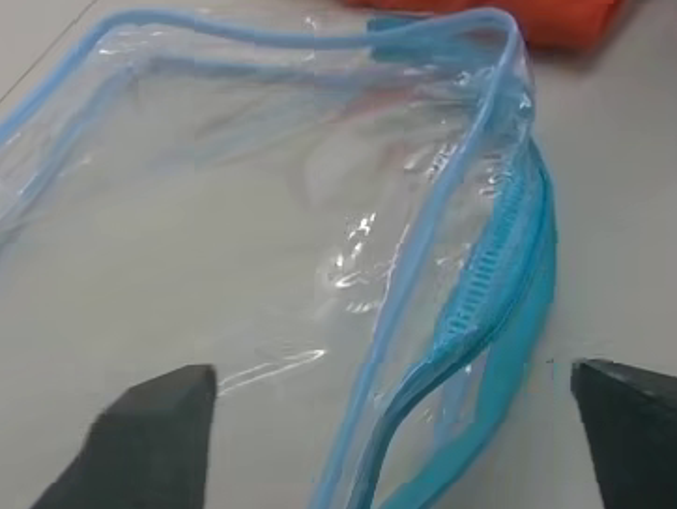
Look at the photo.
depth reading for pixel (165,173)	276 millimeters
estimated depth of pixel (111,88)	320 millimeters
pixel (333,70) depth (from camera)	299 millimeters
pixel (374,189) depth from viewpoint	245 millimeters
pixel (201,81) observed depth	314 millimeters
